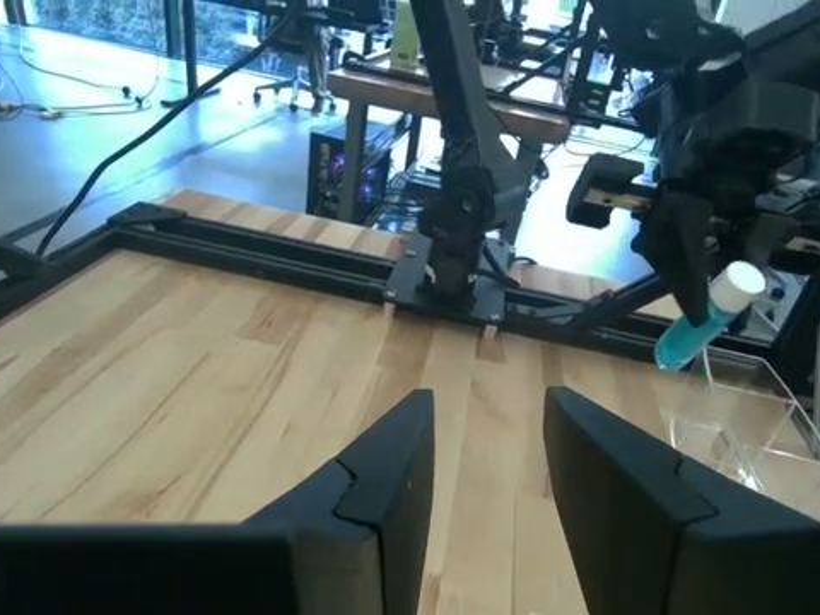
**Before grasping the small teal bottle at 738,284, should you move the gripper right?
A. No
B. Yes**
B. Yes

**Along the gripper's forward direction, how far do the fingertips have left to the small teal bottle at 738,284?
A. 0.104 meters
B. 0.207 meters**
B. 0.207 meters

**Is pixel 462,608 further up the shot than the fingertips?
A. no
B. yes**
A. no

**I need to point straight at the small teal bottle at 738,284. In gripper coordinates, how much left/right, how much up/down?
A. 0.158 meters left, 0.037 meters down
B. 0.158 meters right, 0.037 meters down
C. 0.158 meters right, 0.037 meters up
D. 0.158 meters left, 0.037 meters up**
B. 0.158 meters right, 0.037 meters down

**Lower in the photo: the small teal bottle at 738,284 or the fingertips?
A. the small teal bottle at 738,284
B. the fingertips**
B. the fingertips

